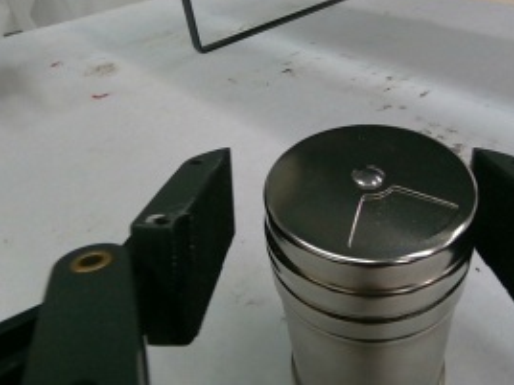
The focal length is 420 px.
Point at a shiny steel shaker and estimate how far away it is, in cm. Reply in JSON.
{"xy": [371, 188], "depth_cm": 7.4}
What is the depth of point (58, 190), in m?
0.213
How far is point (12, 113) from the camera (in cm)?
28.8
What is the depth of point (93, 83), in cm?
32.0
